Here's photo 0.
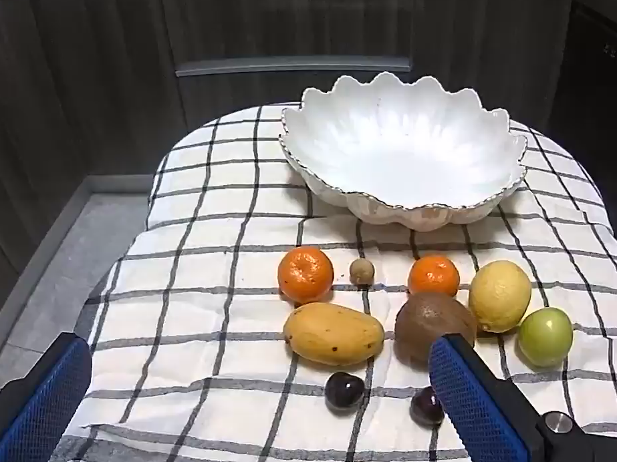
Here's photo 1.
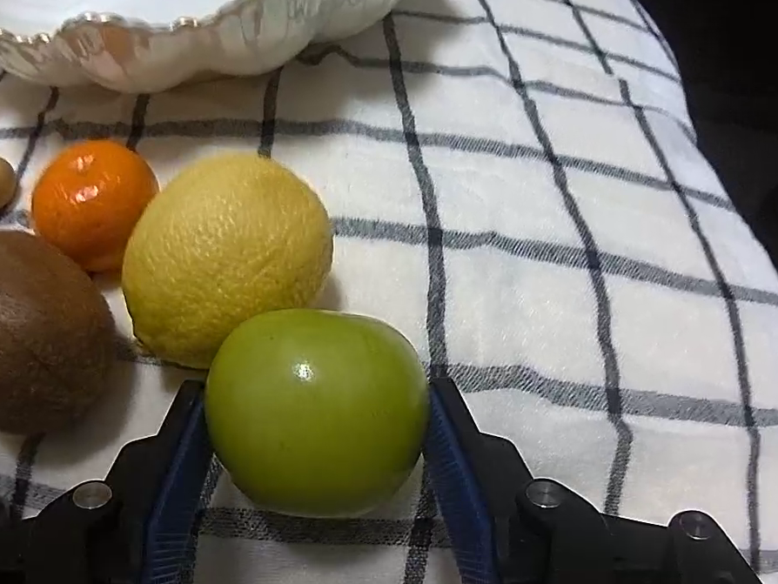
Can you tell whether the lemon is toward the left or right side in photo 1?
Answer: Left.
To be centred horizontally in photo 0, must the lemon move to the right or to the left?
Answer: Left.
